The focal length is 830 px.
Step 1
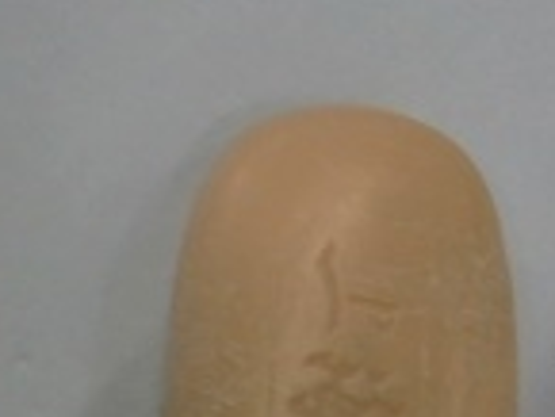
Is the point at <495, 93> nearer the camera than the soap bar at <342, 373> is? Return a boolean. false
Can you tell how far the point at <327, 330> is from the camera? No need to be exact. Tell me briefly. 132 mm from the camera.
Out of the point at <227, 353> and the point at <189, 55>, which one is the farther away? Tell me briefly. It would be the point at <189, 55>.
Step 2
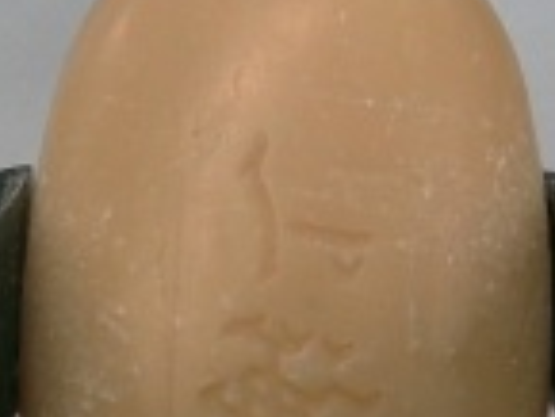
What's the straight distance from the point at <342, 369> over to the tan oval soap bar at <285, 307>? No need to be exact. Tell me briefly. ~8 mm
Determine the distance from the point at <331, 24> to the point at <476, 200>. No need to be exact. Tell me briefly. Looks like 24 mm.
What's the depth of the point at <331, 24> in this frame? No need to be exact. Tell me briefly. The camera is 89 mm from the point at <331, 24>.
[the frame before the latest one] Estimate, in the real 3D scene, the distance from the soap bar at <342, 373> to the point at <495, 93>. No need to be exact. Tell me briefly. Approximately 77 mm.
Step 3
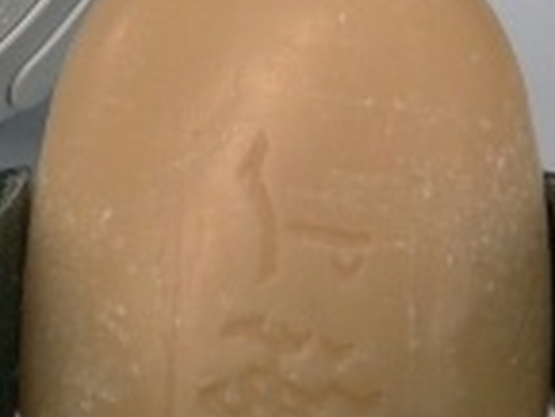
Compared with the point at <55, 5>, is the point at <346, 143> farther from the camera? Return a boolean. false
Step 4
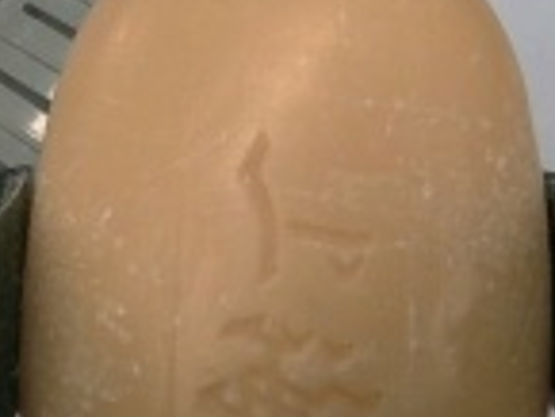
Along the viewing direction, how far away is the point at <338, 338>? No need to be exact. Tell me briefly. Somewhere near 79 mm.
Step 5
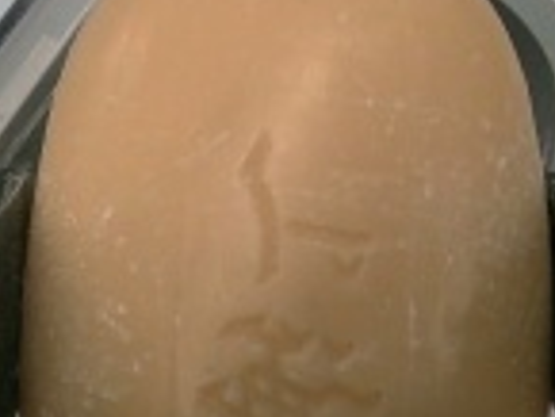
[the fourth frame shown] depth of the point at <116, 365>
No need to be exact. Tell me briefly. I'd say 80 mm.
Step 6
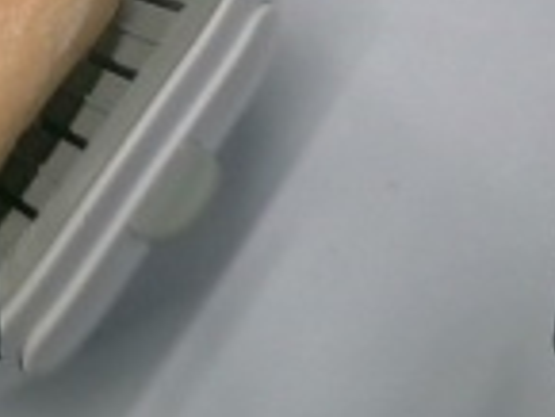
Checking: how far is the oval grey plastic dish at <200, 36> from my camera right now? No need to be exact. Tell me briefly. I'd estimate 151 mm.
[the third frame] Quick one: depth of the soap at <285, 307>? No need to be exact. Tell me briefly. Roughly 79 mm from the viewpoint.
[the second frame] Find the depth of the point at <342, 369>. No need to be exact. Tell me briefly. Its depth is about 79 mm.
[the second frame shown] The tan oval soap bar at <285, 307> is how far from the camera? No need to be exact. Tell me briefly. 79 mm or so.
